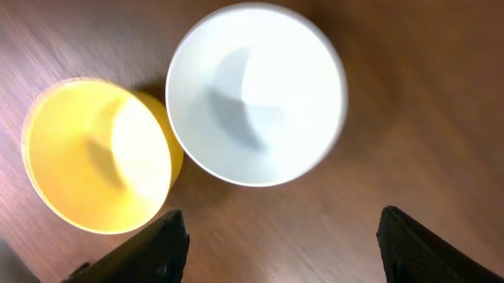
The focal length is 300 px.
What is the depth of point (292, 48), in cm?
22.5
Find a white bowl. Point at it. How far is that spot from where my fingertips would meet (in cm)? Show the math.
Where the fingertips would meet: pixel (283, 224), depth ≈ 9.5 cm
White bowl: pixel (258, 85), depth ≈ 24.1 cm
Forward = object depth − fingertip depth = 24.1 − 9.5 = 14.6 cm
Right of the fingertips ≈ -2.2 cm
Down from the fingertips ≈ -6.0 cm
Total distance = √(forward² + right² + down²) = √(14.6² + (-2.2)² + (-6.0)²) = 15.9 cm
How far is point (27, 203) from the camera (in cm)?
29.3
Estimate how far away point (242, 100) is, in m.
0.24
